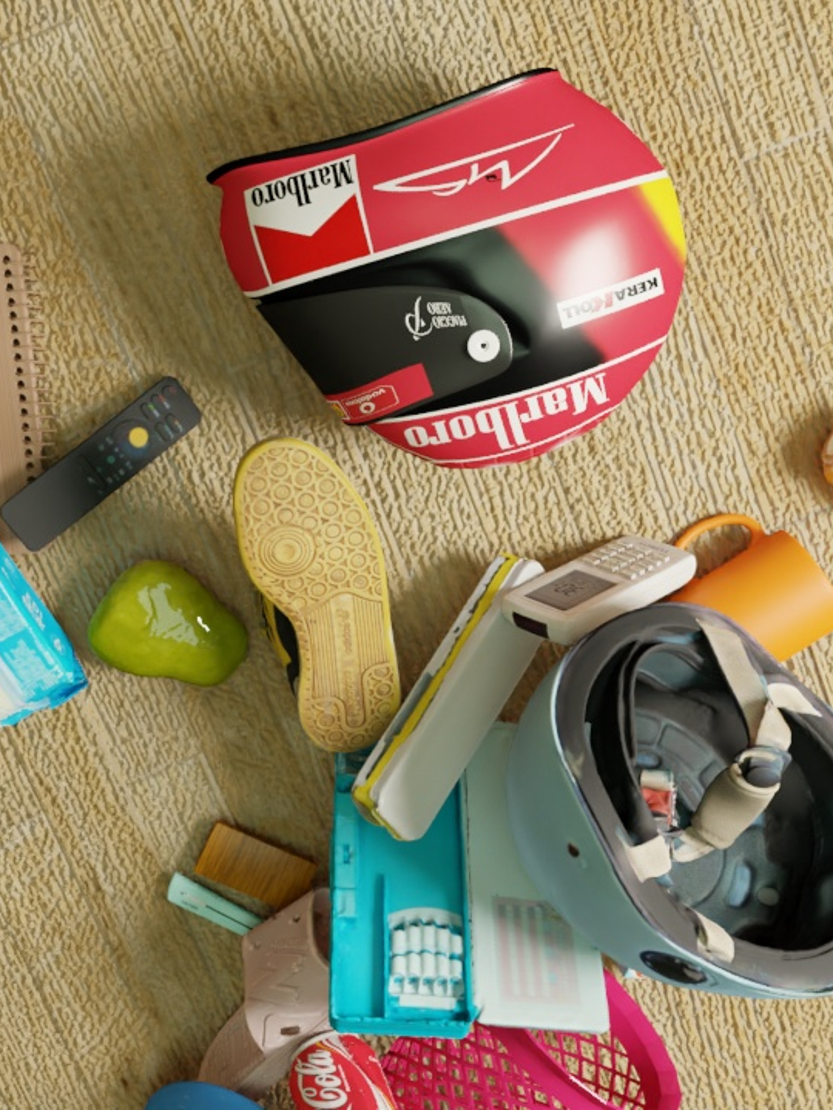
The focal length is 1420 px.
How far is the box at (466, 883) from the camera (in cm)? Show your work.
Opposite edges: (500, 723), (500, 1027)
Actual size across the view ≈ 20.5 cm
Apparent size = 1027 - 723 = 304 px
Distance from the camera = focal length · actual size / apparent size = 1420 · 20.5 / 304 = 95.8 cm
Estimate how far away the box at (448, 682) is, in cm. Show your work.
Opposite edges: (540, 564), (377, 825)
Actual size across the view ≈ 20.7 cm
Apparent size = √((540 - 377)² + (825 - 564)²) = 308 px
Distance from the camera = focal length · actual size / apparent size = 1420 · 20.7 / 308 = 95.4 cm
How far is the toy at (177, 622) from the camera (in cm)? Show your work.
Opposite edges: (88, 630), (247, 631)
Actual size across the view ≈ 11.1 cm
Apparent size = √((247 - 88)² + (631 - 630)²) = 159 px
Distance from the camera = focal length · actual size / apparent size = 1420 · 11.1 / 159 = 99.1 cm
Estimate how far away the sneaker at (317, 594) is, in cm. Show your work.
Opposite edges: (265, 440), (375, 742)
Actual size across the view ≈ 21.2 cm
Apparent size = √((375 - 265)² + (742 - 440)²) = 321 px
Distance from the camera = focal length · actual size / apparent size = 1420 · 21.2 / 321 = 93.8 cm
